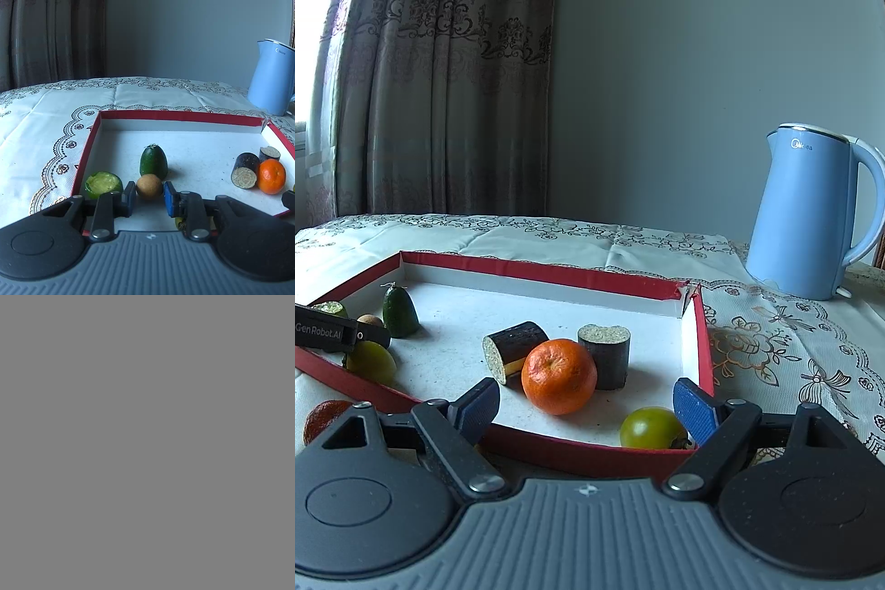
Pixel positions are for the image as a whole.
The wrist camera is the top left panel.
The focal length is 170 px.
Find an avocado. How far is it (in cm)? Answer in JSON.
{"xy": [153, 161], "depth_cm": 17.5}
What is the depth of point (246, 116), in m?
0.28
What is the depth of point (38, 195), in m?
0.15
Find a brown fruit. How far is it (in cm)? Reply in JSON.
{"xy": [149, 186], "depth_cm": 14.6}
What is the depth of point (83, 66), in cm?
97.1
